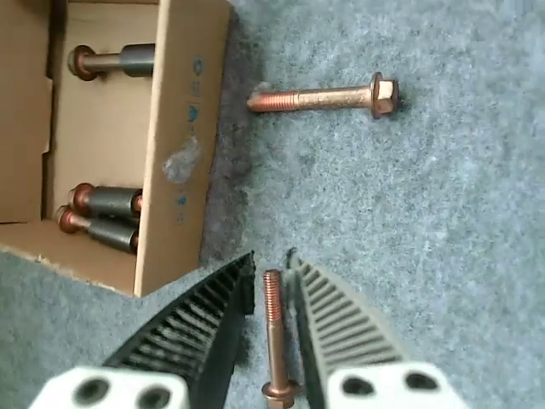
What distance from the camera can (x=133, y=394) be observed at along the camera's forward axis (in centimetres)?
7.2

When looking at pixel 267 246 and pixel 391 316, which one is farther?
pixel 267 246

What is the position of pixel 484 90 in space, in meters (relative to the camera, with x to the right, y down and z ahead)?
(0.090, -0.048, 0.164)

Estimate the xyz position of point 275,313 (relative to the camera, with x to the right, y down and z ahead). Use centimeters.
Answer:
(0.2, 5.9, 20.9)

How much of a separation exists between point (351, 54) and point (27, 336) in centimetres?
32.5

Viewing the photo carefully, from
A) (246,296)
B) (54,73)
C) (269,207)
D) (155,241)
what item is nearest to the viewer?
(246,296)

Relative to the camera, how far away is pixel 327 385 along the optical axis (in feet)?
0.24

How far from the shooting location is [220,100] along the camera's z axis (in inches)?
8.51

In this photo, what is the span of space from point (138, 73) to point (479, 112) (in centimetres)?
17.7

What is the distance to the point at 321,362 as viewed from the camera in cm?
8.1

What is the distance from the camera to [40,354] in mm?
310

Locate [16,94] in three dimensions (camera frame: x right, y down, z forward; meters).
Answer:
(-0.165, -0.071, 0.247)

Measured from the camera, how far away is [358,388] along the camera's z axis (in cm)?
7.4

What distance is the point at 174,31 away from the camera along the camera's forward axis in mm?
171

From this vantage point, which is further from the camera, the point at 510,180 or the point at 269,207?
the point at 269,207

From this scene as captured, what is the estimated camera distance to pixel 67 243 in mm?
245

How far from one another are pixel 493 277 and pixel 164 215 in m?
0.15

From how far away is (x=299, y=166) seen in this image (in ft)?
0.66

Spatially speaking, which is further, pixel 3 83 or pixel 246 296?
pixel 3 83

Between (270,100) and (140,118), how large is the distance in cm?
9.1

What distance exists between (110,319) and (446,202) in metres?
0.23

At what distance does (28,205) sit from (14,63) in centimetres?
9.4

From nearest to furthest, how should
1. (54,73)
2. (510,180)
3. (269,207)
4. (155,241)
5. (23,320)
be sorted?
1. (510,180)
2. (155,241)
3. (269,207)
4. (54,73)
5. (23,320)
